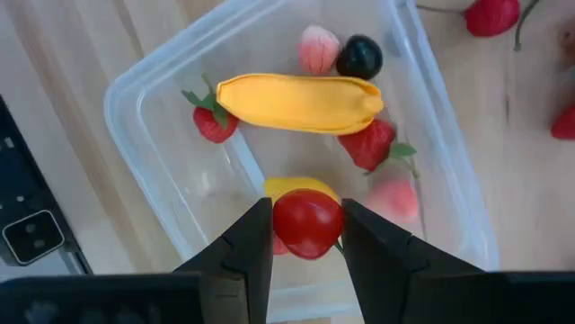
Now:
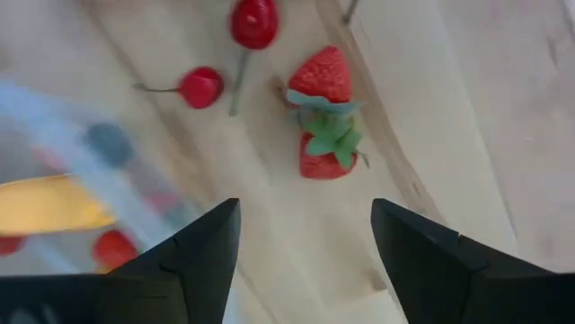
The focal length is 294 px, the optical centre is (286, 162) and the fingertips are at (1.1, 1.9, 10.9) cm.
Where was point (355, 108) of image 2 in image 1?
out of view
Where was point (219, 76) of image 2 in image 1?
[517, 2]
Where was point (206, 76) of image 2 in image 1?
[507, 0]
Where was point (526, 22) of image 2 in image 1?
out of view
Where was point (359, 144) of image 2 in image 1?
out of view
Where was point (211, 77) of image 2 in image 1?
[513, 1]
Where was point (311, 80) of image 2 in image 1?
out of view
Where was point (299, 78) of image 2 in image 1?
out of view
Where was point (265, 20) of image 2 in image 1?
out of view
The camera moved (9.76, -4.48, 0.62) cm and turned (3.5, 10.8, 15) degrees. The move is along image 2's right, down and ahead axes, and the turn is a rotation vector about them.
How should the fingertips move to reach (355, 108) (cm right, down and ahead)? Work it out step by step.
In image 1: out of view, so can't triangulate
Estimated depth ≈ 15.5 cm
Right of the camera = (x - centre x) · depth / focal length = (355 - 286) · 15.5 / 294 = 3.6 cm
Down from the camera = (y - centre y) · depth / focal length = (108 - 162) · 15.5 / 294 = -2.8 cm
From the fingertips = (right, down, depth) - fingertips = (3.6, -2.8, 15.5) - (1.1, 1.9, 10.9) = (2.5, -4.7, 4.6) cm
Between the fingers? no
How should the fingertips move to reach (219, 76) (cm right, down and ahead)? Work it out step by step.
In image 1: (517, 2)
Lens distortion: small
With the camera's turn undone = (517, 2) rotated by (-3.5, -10.8, -15) degrees = (394, -1)
Disparity in x = 394 - 219 = 175 px
Pixels from centre = 394 - 286 = 108 px
Depth = (focal length · move right - pixels from centre · move ahead) / disparity = (294 · 9.76 - 108 · 0.62) / 175 = (2869.44 - 66.96) / 175 = 2802.48 / 175 = 16.0 cm
Right of the camera = (x - centre x) · depth / focal length = (219 - 286) · 16.0 / 294 = -3.6 cm
Down from the camera = (y - centre y) · depth / focal length = (76 - 162) · 16.0 / 294 = -4.7 cm
From the fingertips = (right, down, depth) - fingertips = (-3.6, -4.7, 16.0) - (1.1, 1.9, 10.9) = (-4.7, -6.6, 5.1) cm
Between the fingers? no
